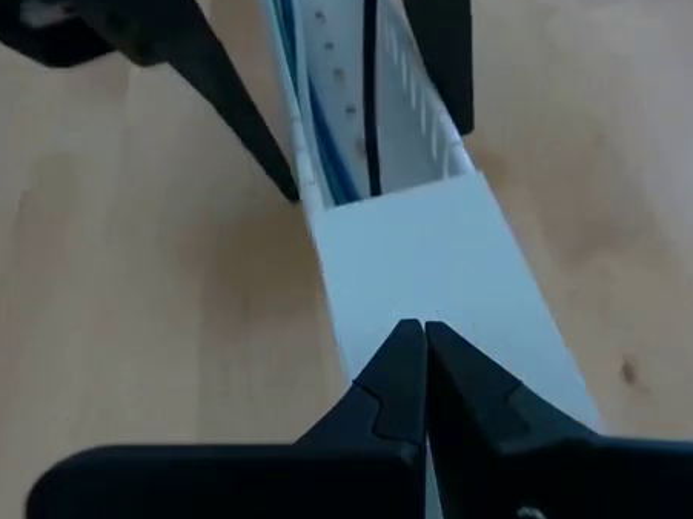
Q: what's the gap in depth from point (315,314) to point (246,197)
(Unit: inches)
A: 1.3 in.
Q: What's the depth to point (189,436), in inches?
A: 6.6 in.
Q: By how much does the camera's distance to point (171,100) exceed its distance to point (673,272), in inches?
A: 3.5 in.
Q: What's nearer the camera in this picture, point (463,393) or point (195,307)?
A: Point (463,393).
